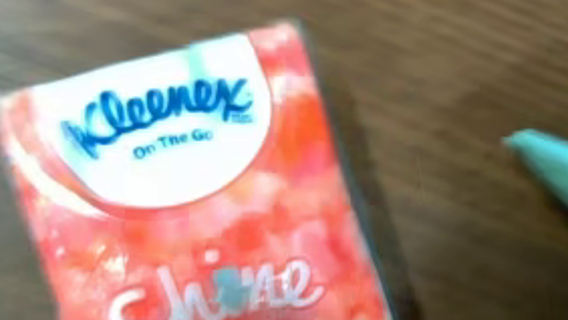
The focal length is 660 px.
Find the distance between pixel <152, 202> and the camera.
Pixel <152, 202> is at a depth of 10.5cm.
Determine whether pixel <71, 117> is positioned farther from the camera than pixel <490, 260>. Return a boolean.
False
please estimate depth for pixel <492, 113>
The range from the camera to pixel <492, 113> is 14.2cm.
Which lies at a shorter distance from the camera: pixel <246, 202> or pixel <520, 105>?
Of the two, pixel <246, 202> and pixel <520, 105>, the one nearest the camera is pixel <246, 202>.
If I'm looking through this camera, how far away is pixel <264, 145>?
The camera is separated from pixel <264, 145> by 10.8cm.
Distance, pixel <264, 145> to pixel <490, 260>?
distance from pixel <264, 145> to pixel <490, 260> is roughly 6.2cm
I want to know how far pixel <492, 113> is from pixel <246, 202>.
The distance from pixel <492, 113> to pixel <246, 202> is 6.4cm.
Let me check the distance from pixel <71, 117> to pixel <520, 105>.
Pixel <71, 117> and pixel <520, 105> sit about 9.4cm from each other.
